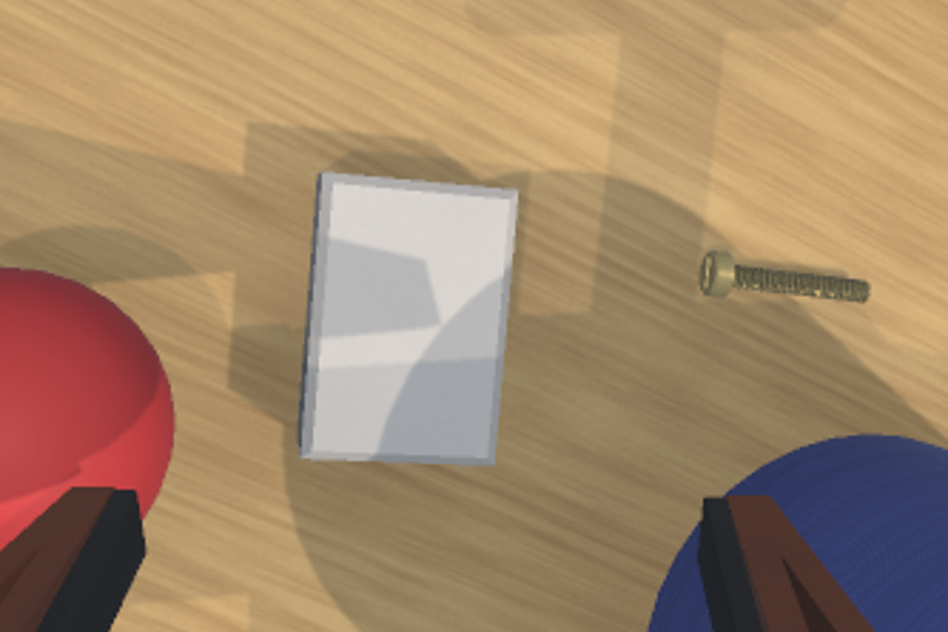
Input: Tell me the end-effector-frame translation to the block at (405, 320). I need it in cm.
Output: left: 0.6 centimeters, up: 0.1 centimeters, forward: 4.4 centimeters
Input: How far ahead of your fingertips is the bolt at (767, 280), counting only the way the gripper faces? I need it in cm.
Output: around 7.1 centimeters
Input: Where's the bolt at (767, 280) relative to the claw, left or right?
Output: right
